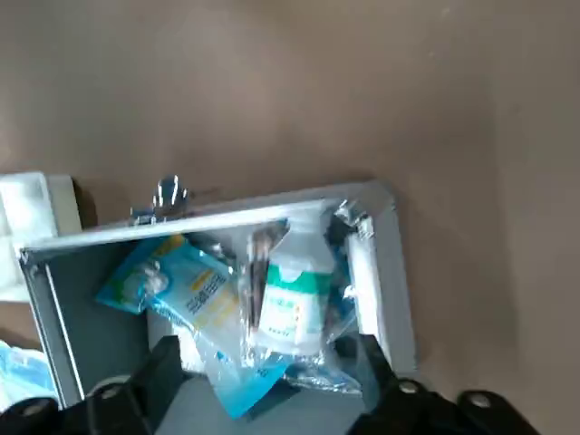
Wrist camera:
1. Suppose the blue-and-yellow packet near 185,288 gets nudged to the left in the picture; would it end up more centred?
no
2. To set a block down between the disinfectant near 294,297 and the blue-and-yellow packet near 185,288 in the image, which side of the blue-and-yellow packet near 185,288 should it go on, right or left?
right
